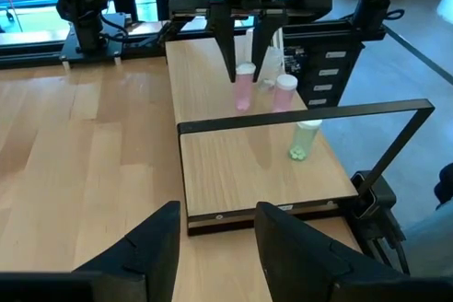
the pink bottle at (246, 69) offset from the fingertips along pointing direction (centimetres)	28.7
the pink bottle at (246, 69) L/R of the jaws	right
